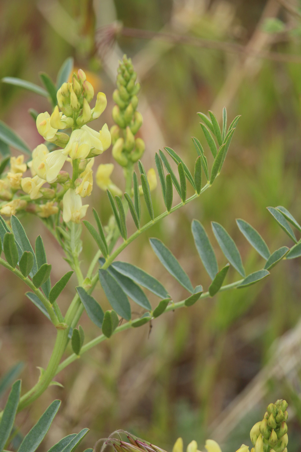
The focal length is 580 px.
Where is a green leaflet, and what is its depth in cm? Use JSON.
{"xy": [41, 261], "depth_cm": 20.8}
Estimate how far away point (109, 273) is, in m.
0.213
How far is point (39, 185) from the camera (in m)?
0.207
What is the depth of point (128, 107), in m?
0.224
